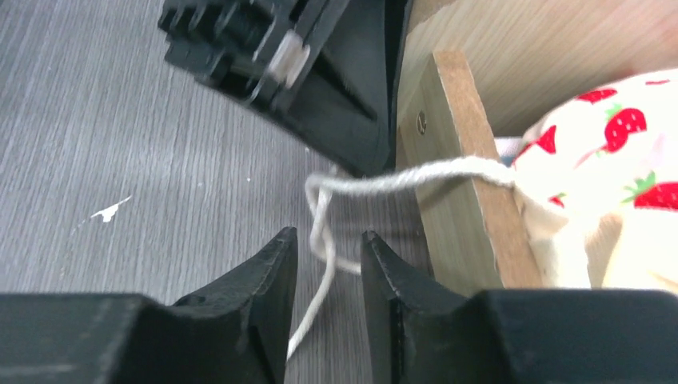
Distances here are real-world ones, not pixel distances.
line length point 241,189 to point 147,162 - 0.061 m
point 267,187 camera distance - 0.225 m
point 188,364 vs point 37,264 closest - Point 188,364
foreground pick, point 306,94 vs point 241,189 - Point 306,94
